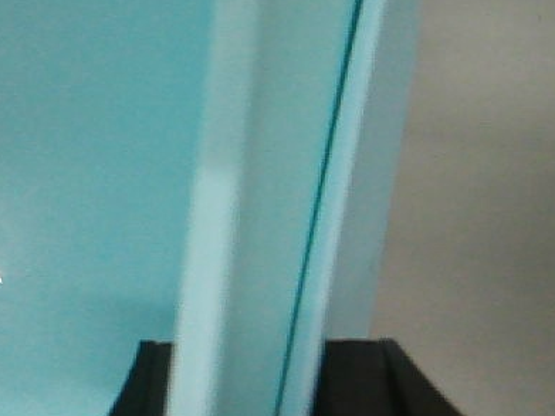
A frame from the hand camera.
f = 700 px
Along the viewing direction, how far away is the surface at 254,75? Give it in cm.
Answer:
6.7
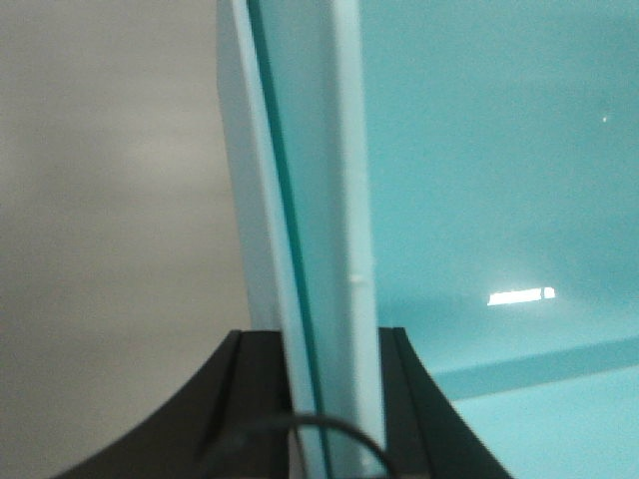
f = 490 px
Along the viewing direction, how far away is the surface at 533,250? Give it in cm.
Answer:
21.0
